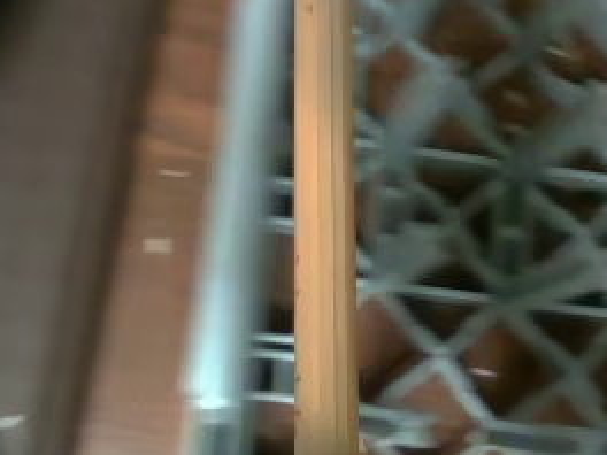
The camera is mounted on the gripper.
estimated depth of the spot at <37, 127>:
30.3 cm.
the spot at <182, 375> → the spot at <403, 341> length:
8.6 cm.
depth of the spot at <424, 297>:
28.8 cm.
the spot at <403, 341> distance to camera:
28.4 cm.
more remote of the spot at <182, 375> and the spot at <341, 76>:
The spot at <182, 375>.
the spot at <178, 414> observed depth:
28.1 cm.
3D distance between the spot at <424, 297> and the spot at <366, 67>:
9.7 cm.
